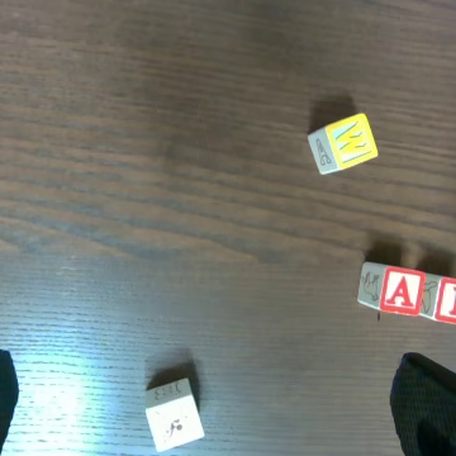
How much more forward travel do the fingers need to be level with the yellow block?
7.7 inches
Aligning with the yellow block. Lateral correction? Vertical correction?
3.7 inches to the right and 0.5 inches up
